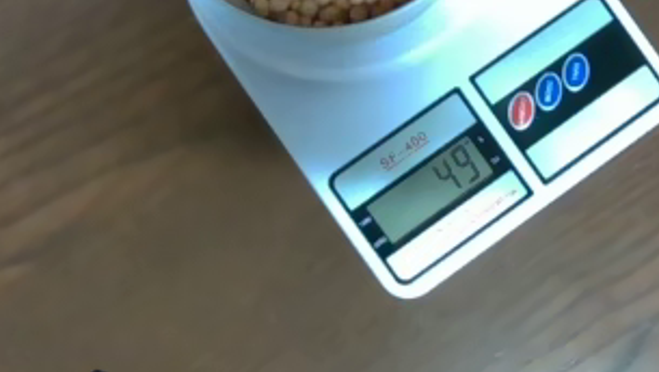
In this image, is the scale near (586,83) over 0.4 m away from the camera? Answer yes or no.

No

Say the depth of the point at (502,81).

Approximately 0.289 m

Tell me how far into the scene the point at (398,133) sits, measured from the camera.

Approximately 0.292 m

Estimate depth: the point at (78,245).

Approximately 0.333 m

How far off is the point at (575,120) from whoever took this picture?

Approximately 0.285 m

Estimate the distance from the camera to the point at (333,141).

Approximately 0.295 m

